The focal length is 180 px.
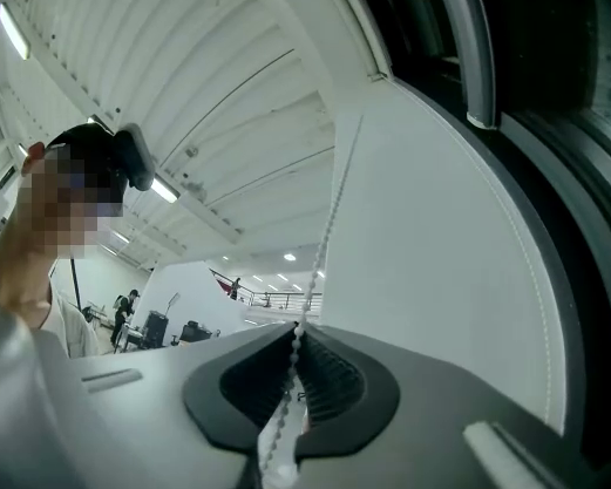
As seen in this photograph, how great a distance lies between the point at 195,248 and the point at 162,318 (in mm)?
2117

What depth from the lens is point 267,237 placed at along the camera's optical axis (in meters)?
2.128

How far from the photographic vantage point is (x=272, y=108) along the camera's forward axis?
1007 mm

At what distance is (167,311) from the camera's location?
3.458 meters

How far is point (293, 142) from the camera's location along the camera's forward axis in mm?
1225

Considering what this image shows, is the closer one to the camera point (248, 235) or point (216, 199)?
point (216, 199)

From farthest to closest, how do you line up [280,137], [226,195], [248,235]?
[248,235] → [226,195] → [280,137]

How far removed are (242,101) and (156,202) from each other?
2.095m

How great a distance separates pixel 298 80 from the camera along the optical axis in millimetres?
826

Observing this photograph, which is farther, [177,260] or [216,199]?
[177,260]

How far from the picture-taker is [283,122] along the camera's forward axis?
1095 mm

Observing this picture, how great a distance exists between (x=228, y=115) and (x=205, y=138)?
33.4cm

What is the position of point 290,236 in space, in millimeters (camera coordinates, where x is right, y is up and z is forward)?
(-171, 92, 1967)

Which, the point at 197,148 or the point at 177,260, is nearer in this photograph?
the point at 197,148

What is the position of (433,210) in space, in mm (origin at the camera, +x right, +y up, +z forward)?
(153, 40, 185)

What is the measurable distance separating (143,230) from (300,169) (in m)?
3.224

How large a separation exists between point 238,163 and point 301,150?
1.951 feet

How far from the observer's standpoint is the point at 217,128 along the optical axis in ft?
3.793

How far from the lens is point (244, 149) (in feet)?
4.326

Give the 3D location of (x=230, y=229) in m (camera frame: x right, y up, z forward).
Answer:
(-1.029, 0.207, 2.305)

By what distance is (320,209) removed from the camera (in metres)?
1.805

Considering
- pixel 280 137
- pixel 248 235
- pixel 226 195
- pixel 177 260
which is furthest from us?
pixel 177 260

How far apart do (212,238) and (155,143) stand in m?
1.709
